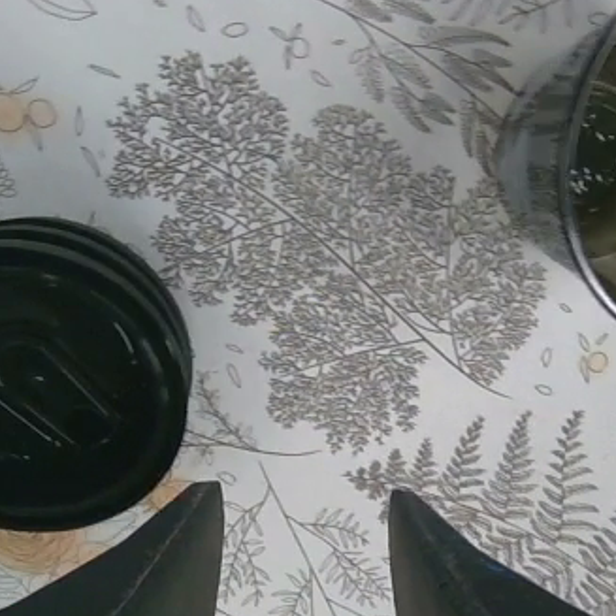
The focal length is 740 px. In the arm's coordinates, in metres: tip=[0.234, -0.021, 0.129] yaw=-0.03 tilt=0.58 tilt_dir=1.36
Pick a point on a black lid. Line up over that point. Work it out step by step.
Black lid: at (19, 364)
Where the gripper would land: (267, 369)
Gap right in the image ~ -0.076 m
Gap up in the image ~ 0.011 m
Image right, in the arm's axes = (cos(yaw), sin(yaw)) = (cos(-0.03), sin(-0.03)) = (1.000, -0.030)
Image up, in the arm's axes = (-sin(yaw), cos(yaw)) = (0.030, 1.000)
Move = gap right * image right + gap up * image up = -0.076 * (1.000, -0.030) + 0.011 * (0.030, 1.000) = (-0.076, 0.013) m
New position = tip + move = (0.234, -0.021) + (-0.076, 0.013) = (0.158, -0.008) m
Length of the move = sqrt((-0.076)**2 + 0.013**2) = 0.077 m
Lined up before moving (within 0.02 m)? 0.077 >= 0.02, so no
